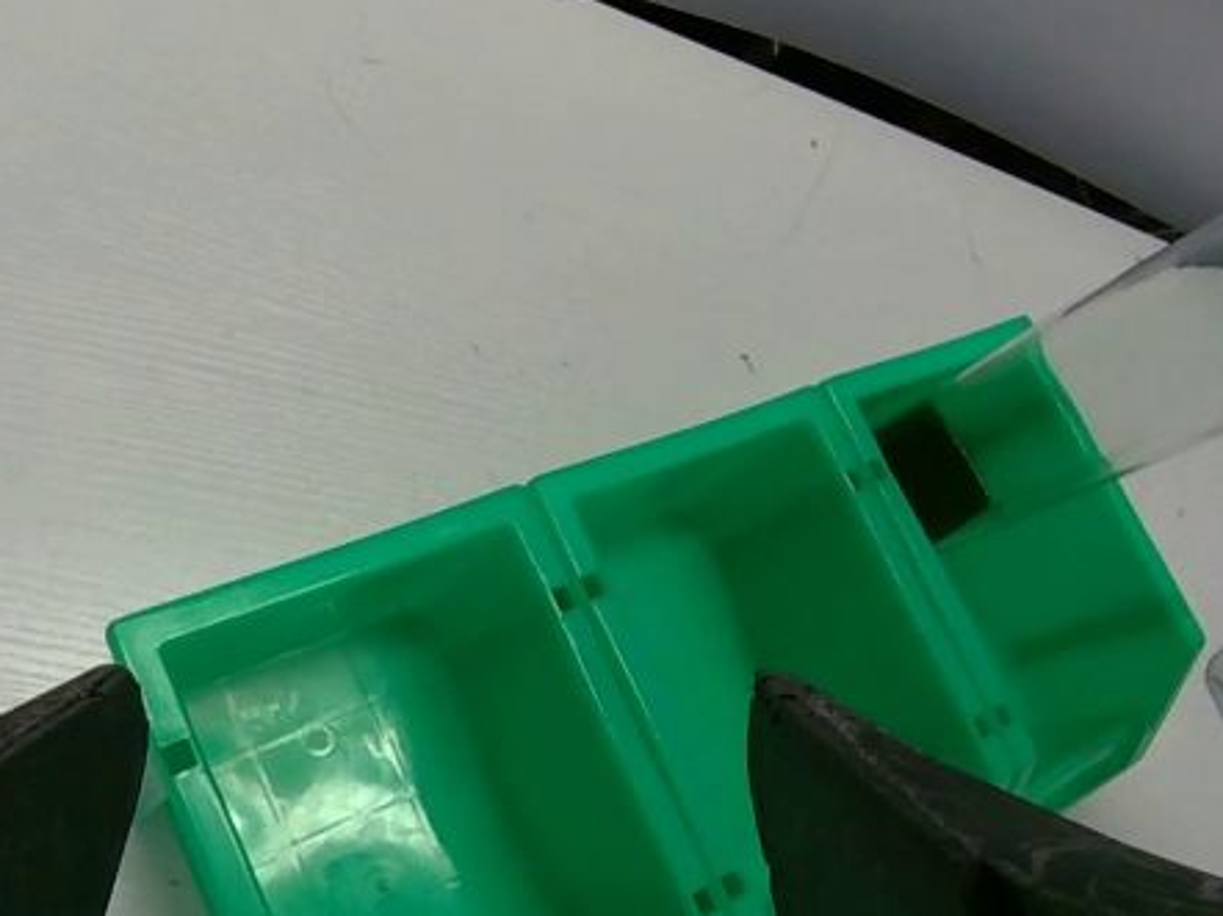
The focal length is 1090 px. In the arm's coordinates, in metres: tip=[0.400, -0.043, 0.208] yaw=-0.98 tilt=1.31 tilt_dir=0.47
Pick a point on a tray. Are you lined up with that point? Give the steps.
Tray: at (338, 593)
Spot straight below the gripper: (252, 826)
Gap right in the image ≈ 0.019 m
Gap up in the image ≈ 0.063 m
Image right, in the arm's axes = (cos(yaw), sin(yaw)) = (cos(-0.98), sin(-0.98)) = (0.557, -0.830)
Image up, in the arm's axes = (-sin(yaw), cos(yaw)) = (0.830, 0.557)
Move = gap right × image right + gap up × image up = 0.019 × (0.557, -0.830) + 0.063 × (0.830, 0.557) = (0.063, 0.019) m
New position = tip + move = (0.400, -0.043) + (0.063, 0.019) = (0.463, -0.024) m
Length of the move = √(0.063² + 0.019²) = 0.066 m
Lined up (within 0.02 m)? 0.066 ≥ 0.02, so no
